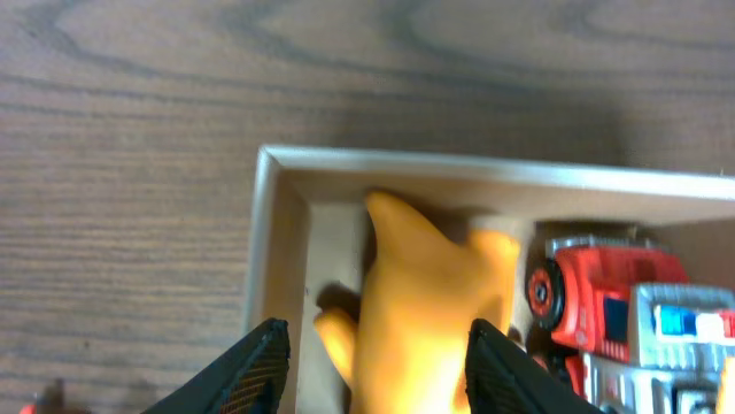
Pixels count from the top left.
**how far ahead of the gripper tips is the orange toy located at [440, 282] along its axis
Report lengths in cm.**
3.9 centimetres.

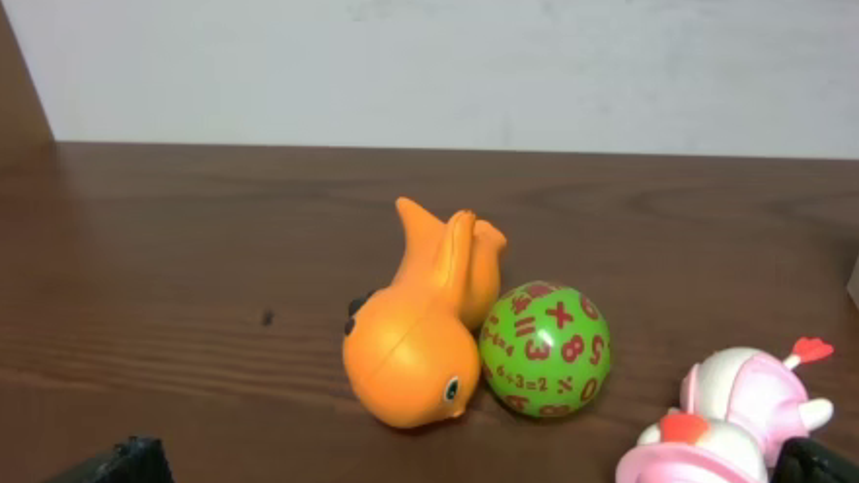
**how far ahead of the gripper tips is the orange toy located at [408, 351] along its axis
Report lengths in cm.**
17.2 centimetres.

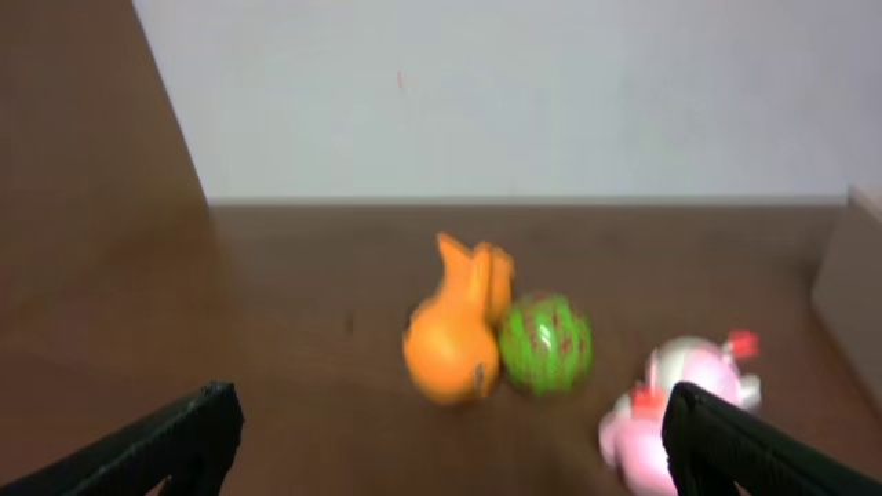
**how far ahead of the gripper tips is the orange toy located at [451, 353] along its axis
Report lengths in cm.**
16.6 centimetres.

